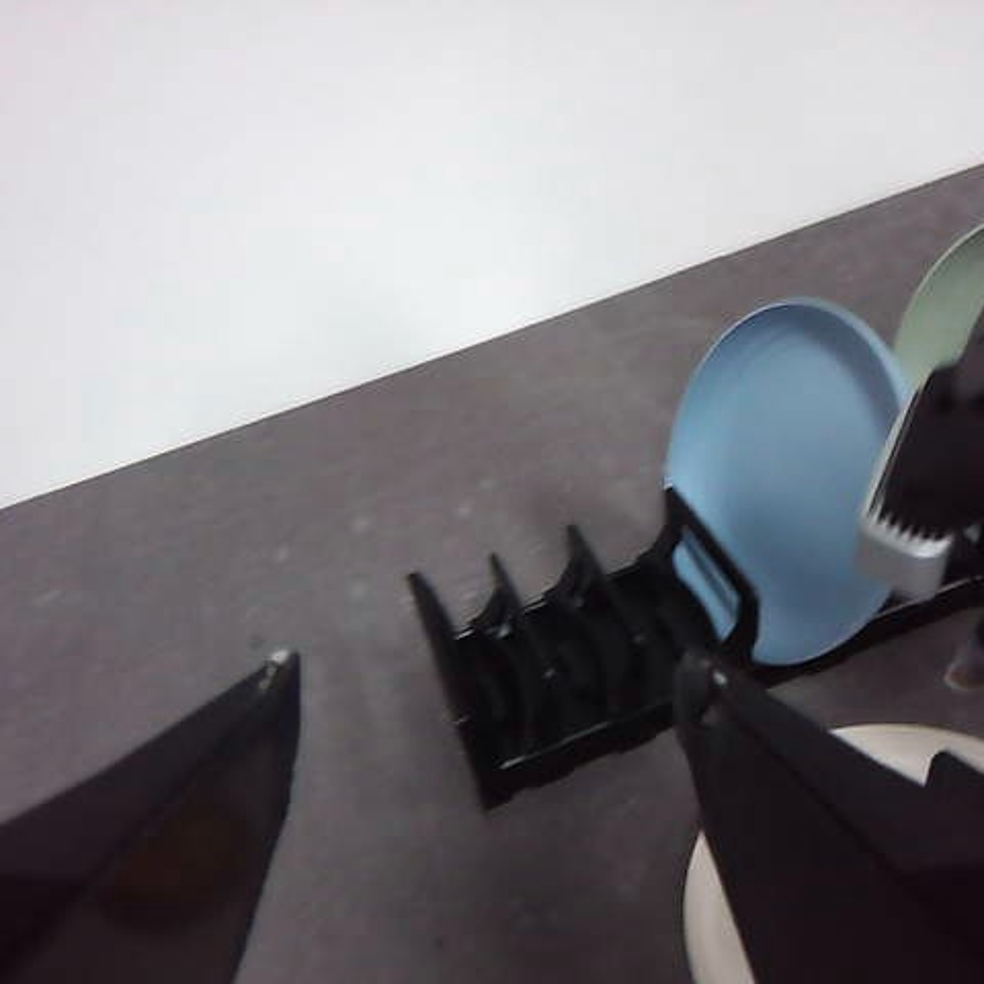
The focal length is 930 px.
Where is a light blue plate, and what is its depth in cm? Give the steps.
Location: (792, 404)
Edges: (763, 660), (800, 299)
Span in the image = sqrt((800 - 763)^2 + (660 - 299)^2) = 363 px
Actual span ≈ 20.1 cm
Depth = focal length * actual span / span in the image = 930 * 20.1 / 363 = 51.5 cm
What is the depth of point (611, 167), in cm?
84.4
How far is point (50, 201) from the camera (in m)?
0.73
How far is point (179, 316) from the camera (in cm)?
80.4
